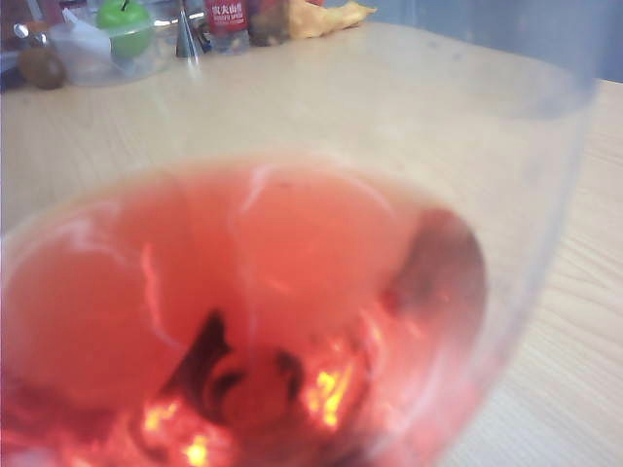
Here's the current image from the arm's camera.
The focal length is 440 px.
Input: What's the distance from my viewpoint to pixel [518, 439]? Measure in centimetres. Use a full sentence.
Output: From where the picture was taken, pixel [518, 439] is about 18.2 centimetres away.
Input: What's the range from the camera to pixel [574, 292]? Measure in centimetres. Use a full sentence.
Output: Pixel [574, 292] lies at roughly 25.4 centimetres from the camera.
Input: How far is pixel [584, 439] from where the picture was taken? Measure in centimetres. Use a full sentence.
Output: Pixel [584, 439] has a depth from the camera of 18.1 centimetres.
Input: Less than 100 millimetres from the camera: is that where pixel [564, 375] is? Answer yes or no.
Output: no
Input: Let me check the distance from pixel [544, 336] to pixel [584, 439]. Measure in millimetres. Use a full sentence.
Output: The distance from pixel [544, 336] to pixel [584, 439] is 57 millimetres.
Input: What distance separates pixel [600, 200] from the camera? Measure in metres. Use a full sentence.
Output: The depth of pixel [600, 200] is 0.336 metres.
